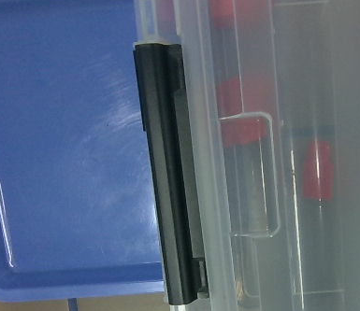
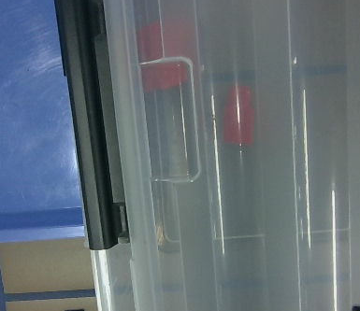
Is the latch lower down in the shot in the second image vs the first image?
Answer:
no
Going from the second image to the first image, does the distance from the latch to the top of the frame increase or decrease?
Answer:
increase
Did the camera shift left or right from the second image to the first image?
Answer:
left
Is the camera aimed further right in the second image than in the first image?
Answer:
yes
